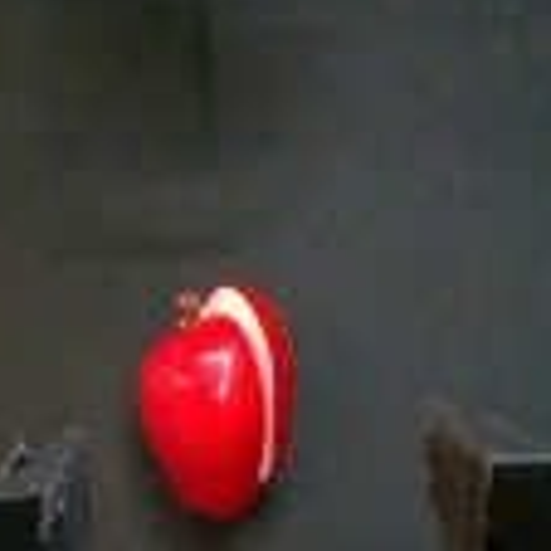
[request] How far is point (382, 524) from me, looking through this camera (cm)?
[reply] roughly 27.7 centimetres
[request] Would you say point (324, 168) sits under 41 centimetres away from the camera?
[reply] yes
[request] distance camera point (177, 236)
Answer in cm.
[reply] roughly 31.5 centimetres
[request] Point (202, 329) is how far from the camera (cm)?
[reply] roughly 25.7 centimetres
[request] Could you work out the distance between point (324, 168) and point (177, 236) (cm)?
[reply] roughly 6.4 centimetres
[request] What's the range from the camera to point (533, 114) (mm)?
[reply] roughly 330 millimetres
